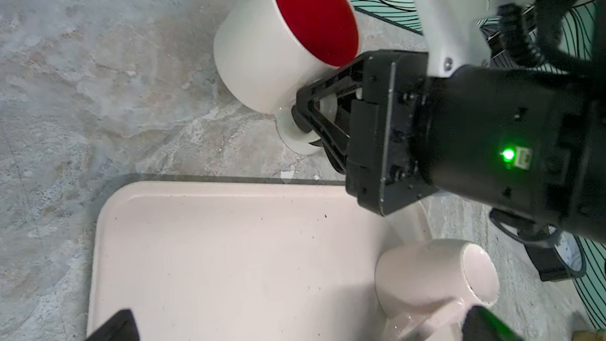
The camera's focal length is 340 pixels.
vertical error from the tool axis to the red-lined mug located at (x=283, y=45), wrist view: up by 0.039 metres
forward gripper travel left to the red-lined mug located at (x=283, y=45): 0.146 metres
